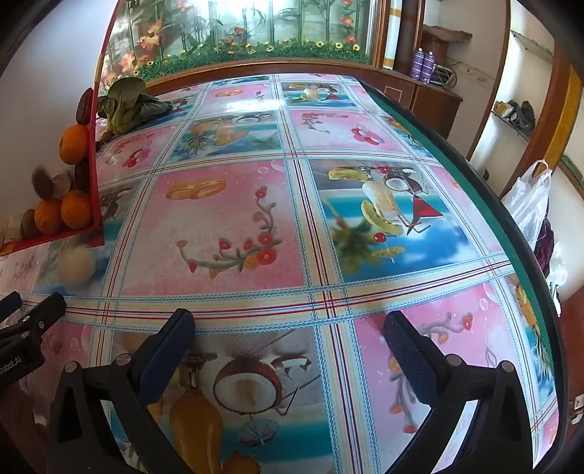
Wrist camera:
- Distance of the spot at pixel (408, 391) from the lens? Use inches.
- 3.4 in from the camera.
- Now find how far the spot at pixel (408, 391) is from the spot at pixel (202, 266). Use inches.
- Somewhere around 5.5 in.
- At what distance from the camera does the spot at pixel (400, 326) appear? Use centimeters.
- I'd estimate 8.9 cm.
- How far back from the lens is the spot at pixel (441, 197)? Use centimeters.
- Depth: 17.7 cm.
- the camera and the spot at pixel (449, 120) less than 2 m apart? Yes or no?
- yes
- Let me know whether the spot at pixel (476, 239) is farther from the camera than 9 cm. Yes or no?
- yes
